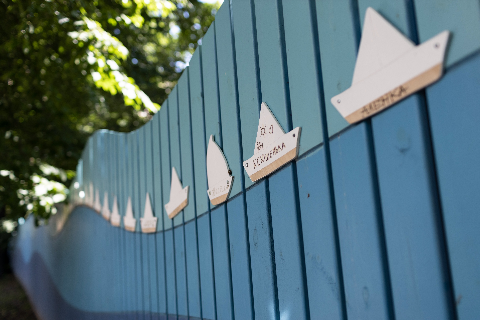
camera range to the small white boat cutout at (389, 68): 28.2 inches
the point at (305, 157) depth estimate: 34.0 inches
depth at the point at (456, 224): 26.2 inches
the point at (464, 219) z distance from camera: 25.9 inches
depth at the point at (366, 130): 29.8 inches
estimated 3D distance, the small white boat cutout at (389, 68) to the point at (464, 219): 8.5 inches
